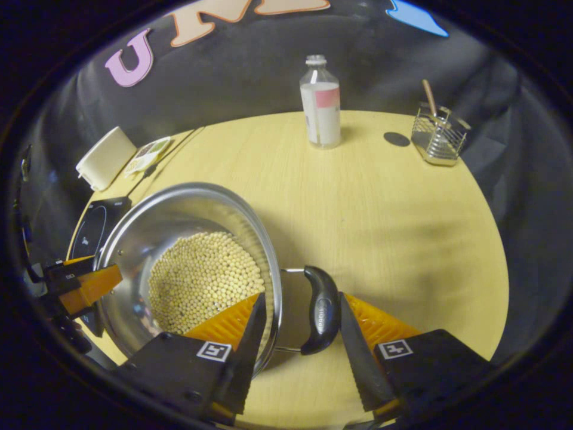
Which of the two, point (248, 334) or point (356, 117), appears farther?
point (356, 117)

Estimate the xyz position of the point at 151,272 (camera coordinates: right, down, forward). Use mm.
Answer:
(-203, 93, 220)

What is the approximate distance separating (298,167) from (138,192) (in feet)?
1.355

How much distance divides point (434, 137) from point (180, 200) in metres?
0.398

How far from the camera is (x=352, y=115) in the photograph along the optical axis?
1.305 ft

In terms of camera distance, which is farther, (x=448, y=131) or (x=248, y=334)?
(x=448, y=131)

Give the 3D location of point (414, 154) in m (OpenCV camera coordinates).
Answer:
(0.243, -0.136, 0.291)

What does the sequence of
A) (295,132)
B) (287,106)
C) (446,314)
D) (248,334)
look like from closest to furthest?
(248,334) < (446,314) < (295,132) < (287,106)

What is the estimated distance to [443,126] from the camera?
0.656 feet

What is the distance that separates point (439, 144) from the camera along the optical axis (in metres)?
0.229

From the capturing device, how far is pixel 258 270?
0.652 feet

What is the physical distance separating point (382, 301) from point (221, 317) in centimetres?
16.8

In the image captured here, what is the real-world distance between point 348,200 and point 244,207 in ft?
0.508

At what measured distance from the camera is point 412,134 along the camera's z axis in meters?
0.297

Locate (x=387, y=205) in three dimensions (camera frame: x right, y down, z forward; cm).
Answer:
(14.1, -1.7, 24.2)

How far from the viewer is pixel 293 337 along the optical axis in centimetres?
16.7

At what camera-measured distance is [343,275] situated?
0.656 ft

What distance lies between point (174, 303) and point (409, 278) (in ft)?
0.973

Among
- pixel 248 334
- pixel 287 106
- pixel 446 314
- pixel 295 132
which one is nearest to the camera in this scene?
pixel 248 334

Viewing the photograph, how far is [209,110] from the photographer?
0.444 meters

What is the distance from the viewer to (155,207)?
0.677 feet

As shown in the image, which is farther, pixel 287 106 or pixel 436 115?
pixel 287 106

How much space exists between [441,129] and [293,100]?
0.354 meters
